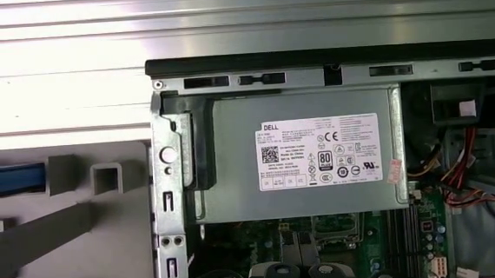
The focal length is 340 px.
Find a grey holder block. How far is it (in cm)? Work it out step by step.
Location: (124, 175)
Endpoints: (90, 179), (144, 175)
Apparent span = sqrt((144 - 90)^2 + (179 - 175)^2) = 54 px
Actual span: about 5.4 cm
Distance = focal length * actual span / apparent span = 340 * 5.4 / 54 = 34.0 cm
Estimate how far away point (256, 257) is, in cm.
34.8
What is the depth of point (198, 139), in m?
0.204
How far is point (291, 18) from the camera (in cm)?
38.1
